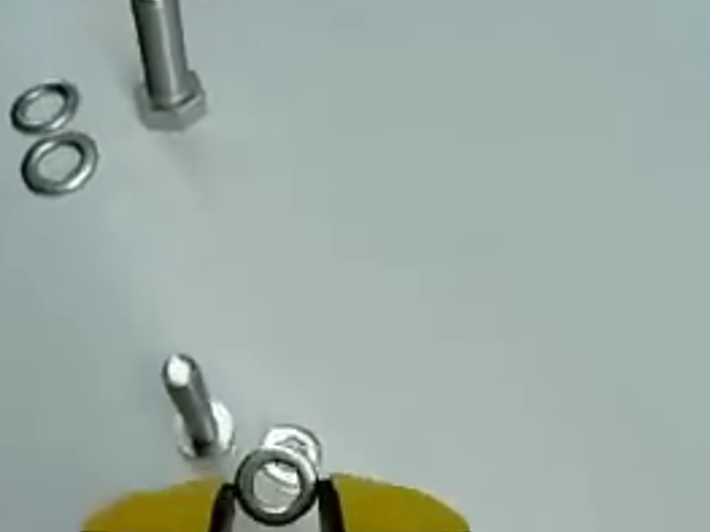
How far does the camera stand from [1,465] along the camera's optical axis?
0.516 feet

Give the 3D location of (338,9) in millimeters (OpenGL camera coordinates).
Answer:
(-5, 144, -300)

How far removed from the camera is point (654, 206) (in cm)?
25.4

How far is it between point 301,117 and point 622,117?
17.8 centimetres

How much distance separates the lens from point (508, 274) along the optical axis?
223 mm

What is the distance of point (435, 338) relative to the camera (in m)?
0.205

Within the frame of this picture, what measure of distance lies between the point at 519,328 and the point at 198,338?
4.67 inches

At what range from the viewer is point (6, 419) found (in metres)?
0.166

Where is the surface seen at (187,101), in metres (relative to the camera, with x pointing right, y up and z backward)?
(-0.072, 0.072, -0.235)

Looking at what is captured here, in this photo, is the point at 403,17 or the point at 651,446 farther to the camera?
the point at 403,17

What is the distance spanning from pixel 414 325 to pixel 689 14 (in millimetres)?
371

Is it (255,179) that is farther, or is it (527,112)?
(527,112)

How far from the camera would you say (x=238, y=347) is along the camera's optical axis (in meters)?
0.193

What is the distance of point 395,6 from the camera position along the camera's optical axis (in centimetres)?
30.8

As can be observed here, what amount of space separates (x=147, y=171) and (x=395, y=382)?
0.434 feet

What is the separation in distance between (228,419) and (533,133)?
193 mm

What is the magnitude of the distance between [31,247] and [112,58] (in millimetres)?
118

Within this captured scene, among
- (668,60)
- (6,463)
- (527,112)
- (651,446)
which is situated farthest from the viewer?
(668,60)

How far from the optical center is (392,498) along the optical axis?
99 millimetres

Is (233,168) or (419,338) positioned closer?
(419,338)

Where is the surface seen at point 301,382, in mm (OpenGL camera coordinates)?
(-17, -39, -190)

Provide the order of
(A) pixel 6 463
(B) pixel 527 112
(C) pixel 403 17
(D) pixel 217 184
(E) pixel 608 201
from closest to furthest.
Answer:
(A) pixel 6 463 → (D) pixel 217 184 → (E) pixel 608 201 → (B) pixel 527 112 → (C) pixel 403 17

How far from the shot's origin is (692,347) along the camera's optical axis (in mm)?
218
